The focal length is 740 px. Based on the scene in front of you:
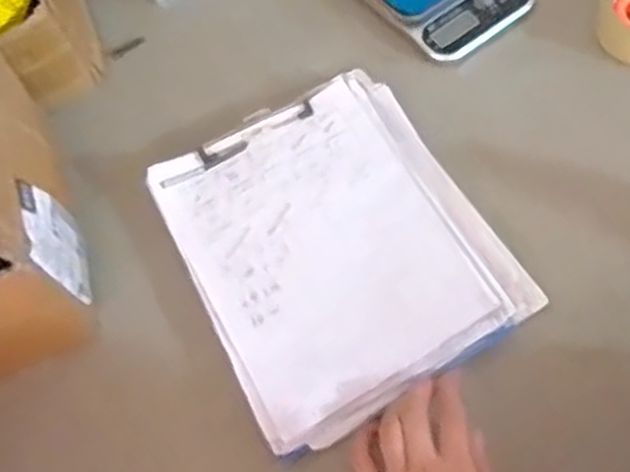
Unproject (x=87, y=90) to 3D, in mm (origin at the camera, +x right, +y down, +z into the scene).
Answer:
(-229, -150, 802)

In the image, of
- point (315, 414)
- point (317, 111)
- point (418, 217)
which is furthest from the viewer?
point (317, 111)

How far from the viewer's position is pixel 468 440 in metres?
0.55

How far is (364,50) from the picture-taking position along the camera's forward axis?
776mm

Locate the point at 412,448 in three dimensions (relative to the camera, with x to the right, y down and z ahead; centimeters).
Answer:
(7.3, 15.7, 54.9)

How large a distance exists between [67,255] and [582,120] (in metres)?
0.48

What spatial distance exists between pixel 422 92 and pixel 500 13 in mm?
128

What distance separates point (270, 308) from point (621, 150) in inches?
14.10

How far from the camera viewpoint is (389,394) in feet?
1.95

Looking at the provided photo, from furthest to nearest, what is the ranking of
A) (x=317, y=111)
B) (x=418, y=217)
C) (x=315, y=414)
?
(x=317, y=111), (x=418, y=217), (x=315, y=414)

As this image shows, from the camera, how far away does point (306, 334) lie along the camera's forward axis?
2.053 ft

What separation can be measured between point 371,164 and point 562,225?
186 millimetres

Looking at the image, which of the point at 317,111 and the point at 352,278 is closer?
the point at 352,278

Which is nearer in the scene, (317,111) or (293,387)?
(293,387)

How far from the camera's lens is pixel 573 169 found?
0.68 metres

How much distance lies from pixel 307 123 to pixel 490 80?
0.632ft

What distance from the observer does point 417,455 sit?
1.796ft

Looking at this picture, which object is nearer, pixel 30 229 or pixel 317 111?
pixel 30 229

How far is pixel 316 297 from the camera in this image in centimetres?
64.3

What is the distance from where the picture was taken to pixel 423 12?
0.77 metres

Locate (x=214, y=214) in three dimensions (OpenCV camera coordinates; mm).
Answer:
(-89, -20, 700)

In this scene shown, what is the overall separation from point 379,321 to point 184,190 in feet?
0.75

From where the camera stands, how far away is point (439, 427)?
563 mm
